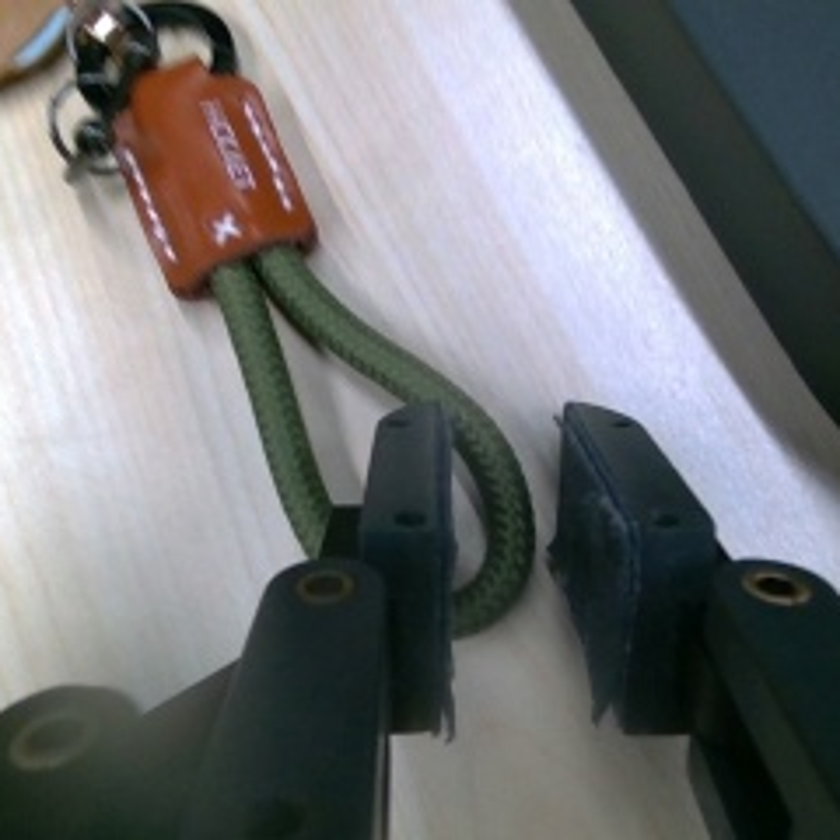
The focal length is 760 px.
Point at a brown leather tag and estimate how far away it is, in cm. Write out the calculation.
Position in the image: (208, 173)
Opposite edges: (135, 198), (274, 141)
Apparent size = √((274 - 135)² + (198 - 141)²) = 150 px
Real size ≈ 2.5 cm
Depth = focal length · real size / apparent size = 760 · 2.5 / 150 = 12.7 cm
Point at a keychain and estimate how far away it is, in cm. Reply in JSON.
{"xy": [176, 134], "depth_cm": 12.2}
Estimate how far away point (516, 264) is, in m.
0.12
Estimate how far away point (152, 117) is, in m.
0.12
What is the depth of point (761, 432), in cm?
11.1
